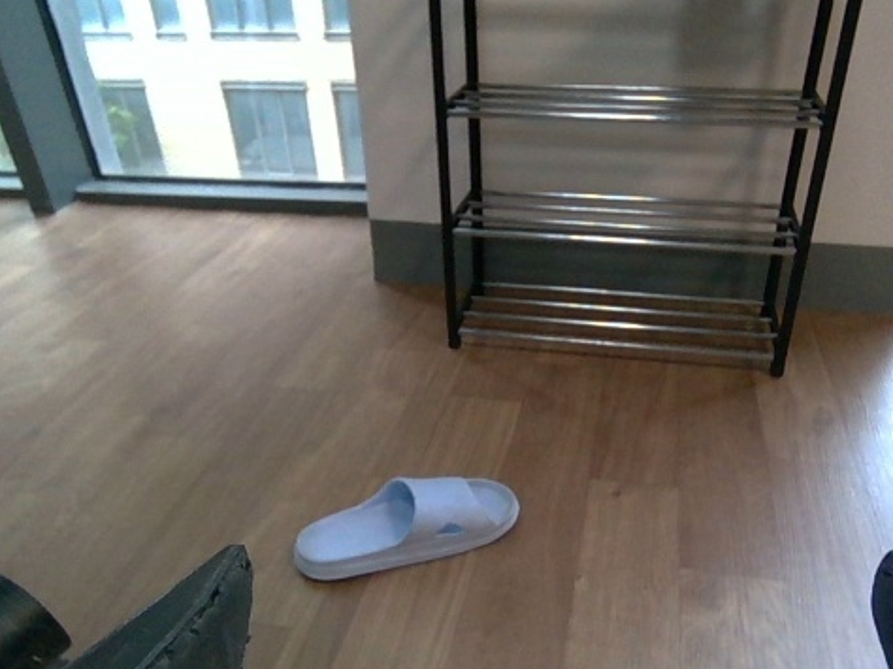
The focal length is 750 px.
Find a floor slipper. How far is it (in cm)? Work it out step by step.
Position in the image: (415, 521)
Edges: (297, 545), (516, 496)
Apparent size = √((516 - 297)² + (545 - 496)²) = 224 px
Physical size ≈ 24.7 cm
Depth = focal length × physical size / apparent size = 750 × 24.7 / 224 = 82.7 cm
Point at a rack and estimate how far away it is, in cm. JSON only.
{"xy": [545, 317], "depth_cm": 129.2}
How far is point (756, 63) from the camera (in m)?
1.112
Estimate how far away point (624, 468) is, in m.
0.936
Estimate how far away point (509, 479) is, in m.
0.916
